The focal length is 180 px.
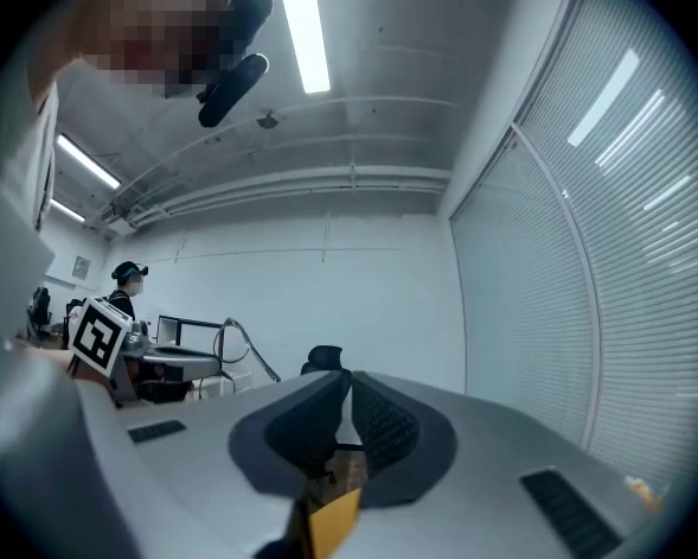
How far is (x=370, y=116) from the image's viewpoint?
175.4 centimetres

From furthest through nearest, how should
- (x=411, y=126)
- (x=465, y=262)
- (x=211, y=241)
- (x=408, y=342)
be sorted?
(x=211, y=241), (x=411, y=126), (x=408, y=342), (x=465, y=262)

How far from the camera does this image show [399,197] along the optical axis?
219.1 cm

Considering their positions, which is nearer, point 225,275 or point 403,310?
point 403,310

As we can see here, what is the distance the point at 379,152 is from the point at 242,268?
2.390 m

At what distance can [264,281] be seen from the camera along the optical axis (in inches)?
76.77

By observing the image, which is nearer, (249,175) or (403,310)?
(403,310)

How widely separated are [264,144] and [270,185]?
2.347 ft

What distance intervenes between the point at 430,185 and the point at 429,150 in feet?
2.628

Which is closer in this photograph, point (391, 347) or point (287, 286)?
point (391, 347)

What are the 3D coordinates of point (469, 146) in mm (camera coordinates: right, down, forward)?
(1042, -1149, 1168)

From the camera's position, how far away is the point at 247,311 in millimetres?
1859

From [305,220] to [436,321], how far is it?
1.914m

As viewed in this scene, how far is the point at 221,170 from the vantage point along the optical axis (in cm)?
224.0

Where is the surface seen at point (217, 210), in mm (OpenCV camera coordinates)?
(-2111, -1117, 2402)

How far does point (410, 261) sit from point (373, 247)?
436 millimetres

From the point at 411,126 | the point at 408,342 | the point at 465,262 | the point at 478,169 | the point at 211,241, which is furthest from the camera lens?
the point at 211,241

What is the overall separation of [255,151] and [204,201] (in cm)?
92.9

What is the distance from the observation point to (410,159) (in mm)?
2107

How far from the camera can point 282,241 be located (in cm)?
209.5

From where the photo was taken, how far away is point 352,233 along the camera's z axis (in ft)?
6.763

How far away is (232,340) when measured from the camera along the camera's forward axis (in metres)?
1.773

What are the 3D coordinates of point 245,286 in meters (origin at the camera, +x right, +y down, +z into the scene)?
(-1.224, 0.081, 1.950)
